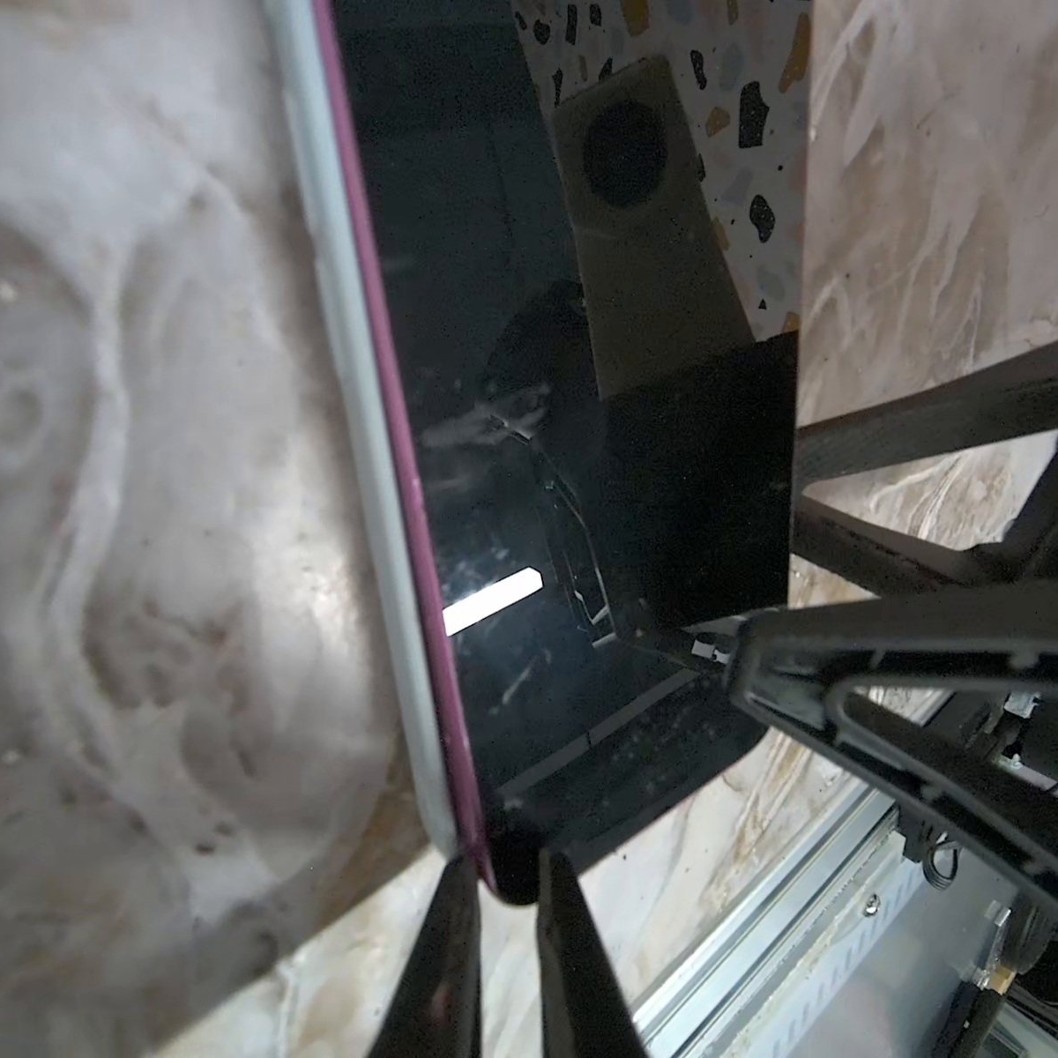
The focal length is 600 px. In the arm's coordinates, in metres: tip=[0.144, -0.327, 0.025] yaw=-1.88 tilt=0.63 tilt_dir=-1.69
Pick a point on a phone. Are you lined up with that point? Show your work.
Phone: pixel (569, 402)
Going straight down, the gripper lands at: (492, 881)
Error right in the picture ~ 0.018 m
Error up in the picture ~ 0.070 m
Picture right, in the arm's axes = (cos(yaw), sin(yaw)) = (cos(-1.88), sin(-1.88)) = (-0.304, -0.953)
Picture up, in the arm's axes = (-sin(yaw), cos(yaw)) = (0.953, -0.304)
Move = error right * picture right + error up * picture up = 0.018 * (-0.304, -0.953) + 0.070 * (0.953, -0.304) = (0.061, -0.038) m
Goal = tip + move = (0.144, -0.327) + (0.061, -0.038) = (0.205, -0.365) m
Distance to move = sqrt(0.061**2 + (-0.038)**2) = 0.072 m
Lined up (within 0.02 m)? 0.072 >= 0.02, so no
